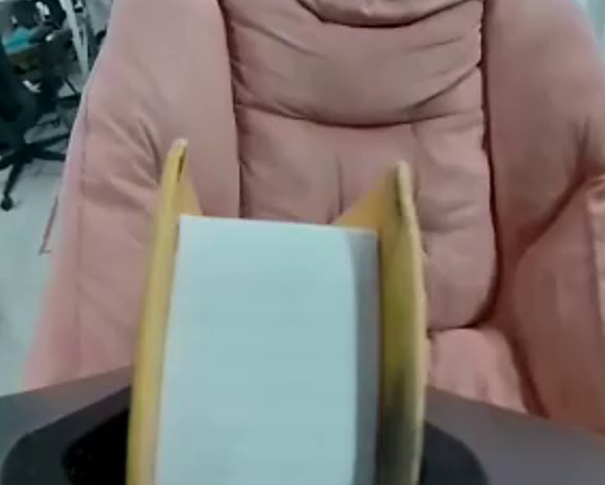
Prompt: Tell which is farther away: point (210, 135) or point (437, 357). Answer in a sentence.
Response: Point (437, 357) is the farther one.

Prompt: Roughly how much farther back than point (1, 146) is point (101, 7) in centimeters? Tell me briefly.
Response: Roughly 78.7 cm farther from the camera.

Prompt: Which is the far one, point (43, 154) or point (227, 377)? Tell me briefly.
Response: Point (43, 154), I'd say.

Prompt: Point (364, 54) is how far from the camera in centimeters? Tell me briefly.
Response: 35.8 cm.

